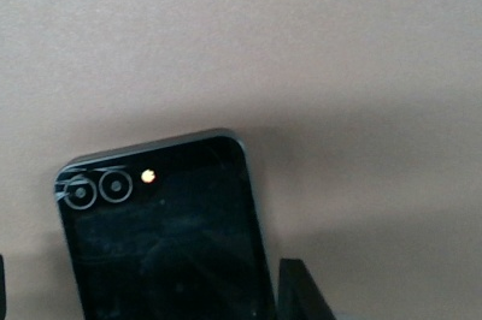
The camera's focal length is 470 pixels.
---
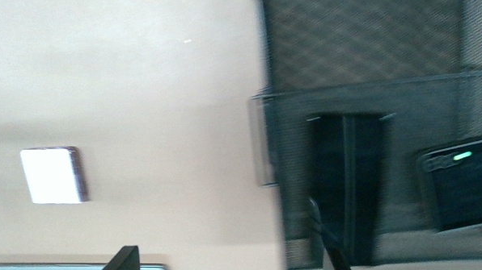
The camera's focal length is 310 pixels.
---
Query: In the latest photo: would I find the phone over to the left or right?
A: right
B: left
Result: A: right
